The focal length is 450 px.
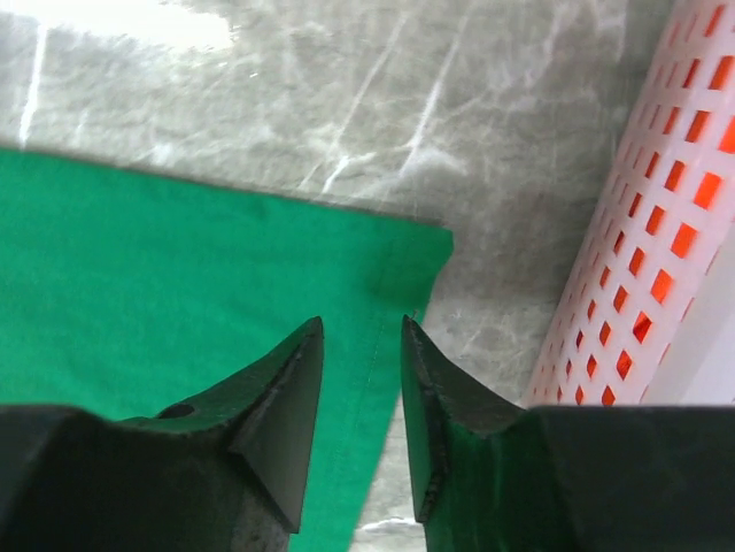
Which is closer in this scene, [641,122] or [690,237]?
[690,237]

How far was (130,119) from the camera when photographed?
0.479ft

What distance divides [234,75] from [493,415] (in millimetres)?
127

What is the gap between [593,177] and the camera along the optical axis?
0.532ft

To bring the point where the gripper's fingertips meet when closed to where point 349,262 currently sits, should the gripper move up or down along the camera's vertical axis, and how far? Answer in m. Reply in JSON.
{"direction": "up", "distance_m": 0.023}

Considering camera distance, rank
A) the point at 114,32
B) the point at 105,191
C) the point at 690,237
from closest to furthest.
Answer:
the point at 690,237 → the point at 114,32 → the point at 105,191

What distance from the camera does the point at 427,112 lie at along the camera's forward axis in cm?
15.0

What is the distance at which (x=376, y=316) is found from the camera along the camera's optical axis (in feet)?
0.602

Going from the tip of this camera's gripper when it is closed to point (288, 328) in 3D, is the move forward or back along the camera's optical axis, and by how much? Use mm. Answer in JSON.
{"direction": "forward", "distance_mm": 35}

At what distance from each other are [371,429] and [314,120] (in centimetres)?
13.9

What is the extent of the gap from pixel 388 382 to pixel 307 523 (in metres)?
0.102

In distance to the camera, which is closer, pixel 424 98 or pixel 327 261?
pixel 424 98

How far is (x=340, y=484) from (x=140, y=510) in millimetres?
196

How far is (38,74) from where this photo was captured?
139 millimetres

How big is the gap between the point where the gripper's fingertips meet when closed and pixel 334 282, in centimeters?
3.3

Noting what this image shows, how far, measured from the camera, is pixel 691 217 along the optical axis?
9.8 cm

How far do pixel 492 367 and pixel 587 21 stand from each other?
13.4cm

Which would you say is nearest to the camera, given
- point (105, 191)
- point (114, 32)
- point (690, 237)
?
point (690, 237)

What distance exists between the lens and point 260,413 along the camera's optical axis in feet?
0.261

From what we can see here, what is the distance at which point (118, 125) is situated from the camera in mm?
147

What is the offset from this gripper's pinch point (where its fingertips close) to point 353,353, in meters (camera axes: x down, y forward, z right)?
(0.015, 0.042, -0.005)

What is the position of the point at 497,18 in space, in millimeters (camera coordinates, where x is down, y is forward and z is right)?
(-79, 139, 38)

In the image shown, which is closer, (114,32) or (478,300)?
(114,32)

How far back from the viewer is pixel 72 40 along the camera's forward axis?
136mm

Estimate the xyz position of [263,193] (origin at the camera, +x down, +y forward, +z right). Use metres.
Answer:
(-0.028, 0.159, -0.040)

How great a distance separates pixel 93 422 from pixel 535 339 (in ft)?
0.589

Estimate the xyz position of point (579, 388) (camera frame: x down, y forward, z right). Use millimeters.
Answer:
(35, 139, 63)
